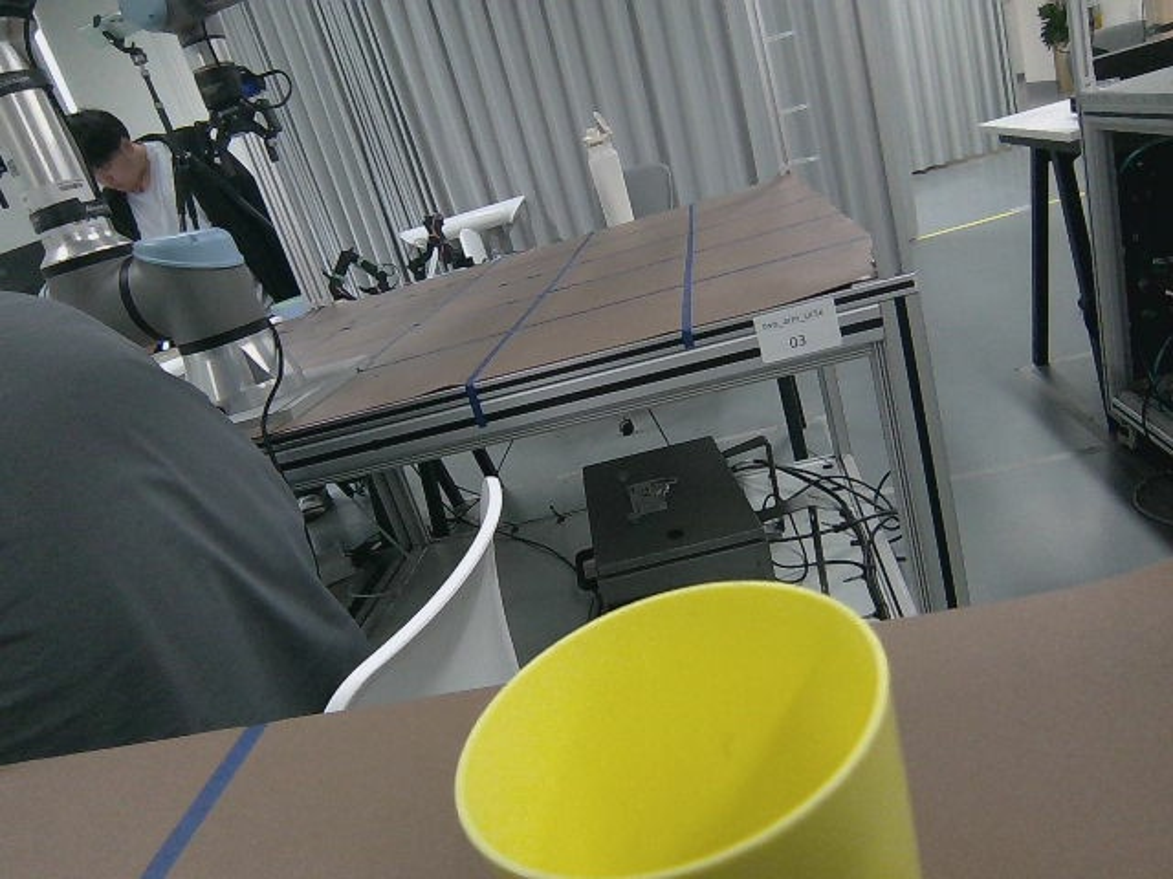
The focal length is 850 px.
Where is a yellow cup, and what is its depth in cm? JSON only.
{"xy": [697, 762], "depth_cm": 19.8}
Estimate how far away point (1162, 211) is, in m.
1.907
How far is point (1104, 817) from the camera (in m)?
0.205
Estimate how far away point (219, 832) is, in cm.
29.5
